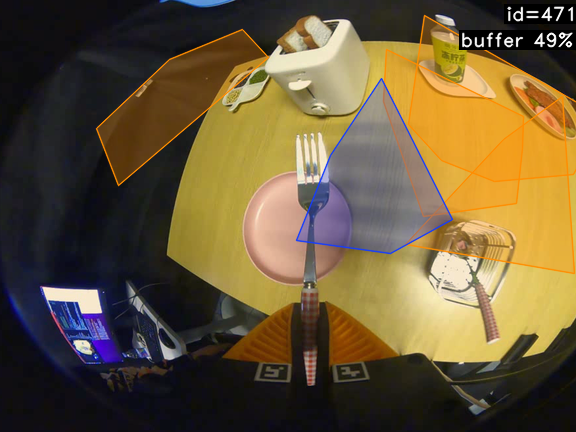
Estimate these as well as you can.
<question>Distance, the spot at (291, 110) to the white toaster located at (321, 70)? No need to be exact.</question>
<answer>8 inches</answer>
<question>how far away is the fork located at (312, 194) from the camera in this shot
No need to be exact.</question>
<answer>6 inches</answer>
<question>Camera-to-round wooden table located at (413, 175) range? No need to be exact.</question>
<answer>11 inches</answer>
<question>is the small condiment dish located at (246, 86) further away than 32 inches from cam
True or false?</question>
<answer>False</answer>
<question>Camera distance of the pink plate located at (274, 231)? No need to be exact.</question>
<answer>16 inches</answer>
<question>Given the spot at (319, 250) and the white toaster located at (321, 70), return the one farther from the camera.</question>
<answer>The spot at (319, 250)</answer>
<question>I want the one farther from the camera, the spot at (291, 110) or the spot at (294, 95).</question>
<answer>The spot at (291, 110)</answer>
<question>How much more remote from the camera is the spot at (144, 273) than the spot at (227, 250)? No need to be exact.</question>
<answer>18 inches</answer>
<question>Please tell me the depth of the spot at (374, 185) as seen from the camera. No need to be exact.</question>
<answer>13 inches</answer>
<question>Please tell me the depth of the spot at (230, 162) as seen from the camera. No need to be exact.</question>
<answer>20 inches</answer>
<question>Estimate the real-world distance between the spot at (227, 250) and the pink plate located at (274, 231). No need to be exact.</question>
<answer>5 inches</answer>
